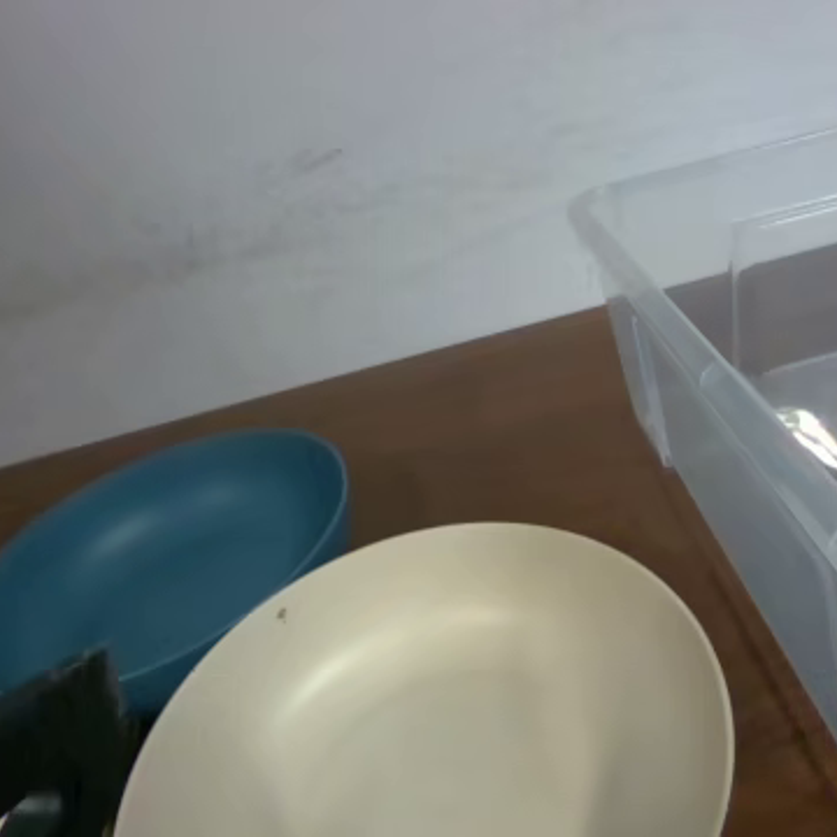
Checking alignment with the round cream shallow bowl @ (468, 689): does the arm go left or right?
left
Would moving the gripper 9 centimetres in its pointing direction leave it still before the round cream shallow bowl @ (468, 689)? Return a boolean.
true
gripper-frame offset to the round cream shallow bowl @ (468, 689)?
1.0 centimetres to the left, then 16.6 centimetres down, then 16.2 centimetres forward
